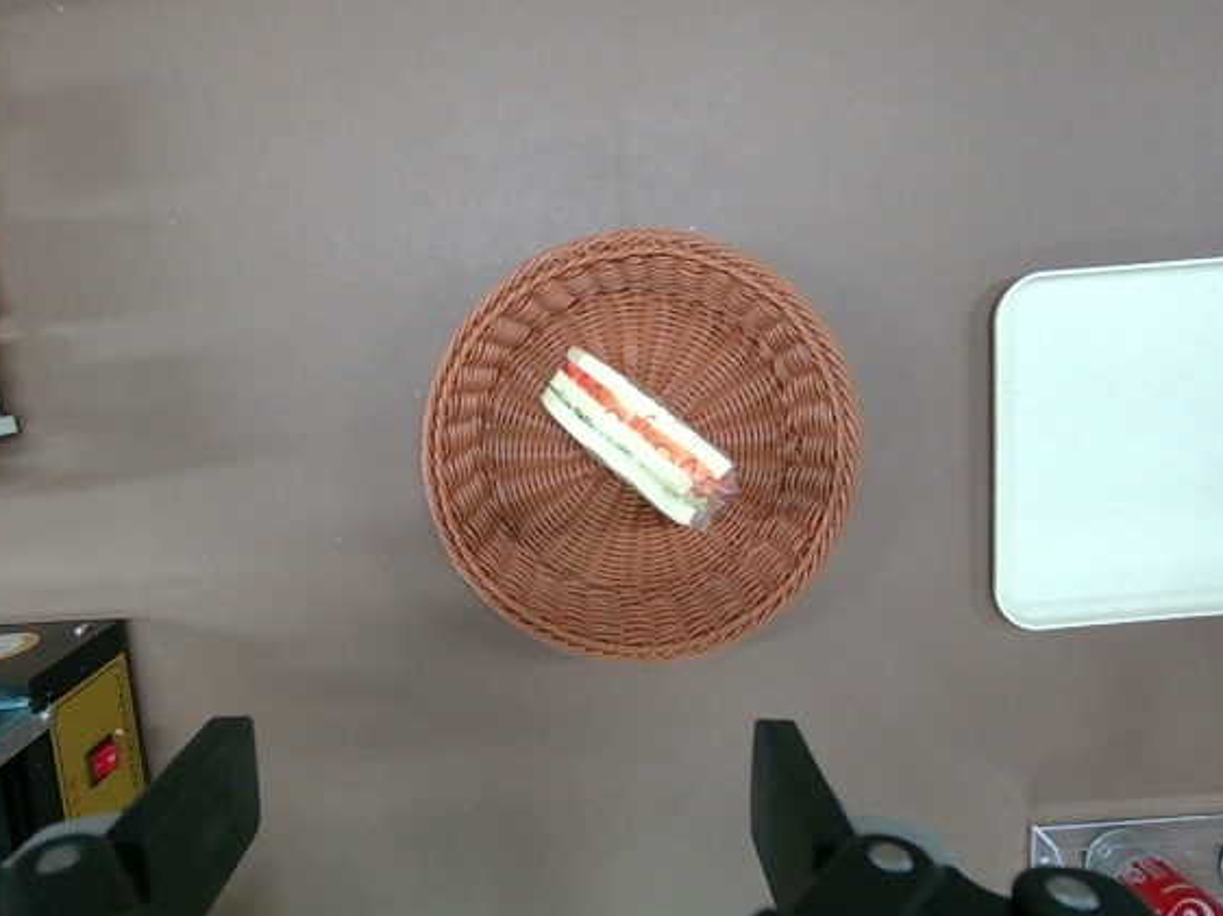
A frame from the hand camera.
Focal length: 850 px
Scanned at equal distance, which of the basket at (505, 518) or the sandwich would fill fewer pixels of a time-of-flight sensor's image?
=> The sandwich.
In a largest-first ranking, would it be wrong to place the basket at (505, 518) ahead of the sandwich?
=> No.
